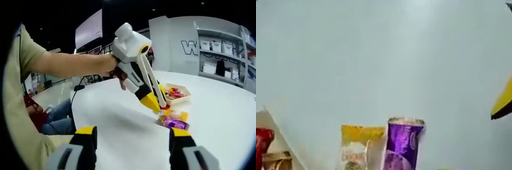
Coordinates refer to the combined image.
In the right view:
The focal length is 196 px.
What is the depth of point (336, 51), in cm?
32.3
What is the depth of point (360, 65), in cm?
29.1
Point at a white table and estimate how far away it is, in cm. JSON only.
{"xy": [396, 21], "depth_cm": 37.9}
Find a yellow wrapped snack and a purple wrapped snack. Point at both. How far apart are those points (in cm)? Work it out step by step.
Yellow wrapped snack: at (358, 146), depth ≈ 18.0 cm
Purple wrapped snack: at (401, 157), depth ≈ 16.9 cm
Gap across the image ≈ 4.2 cm
Depth gap = 18.0 − 16.9 = 1.1 cm
Straight-line distance = √(gap across the image² + depth gap²) = √(4.2² + 1.1²) = 4.3 cm
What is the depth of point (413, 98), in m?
0.239
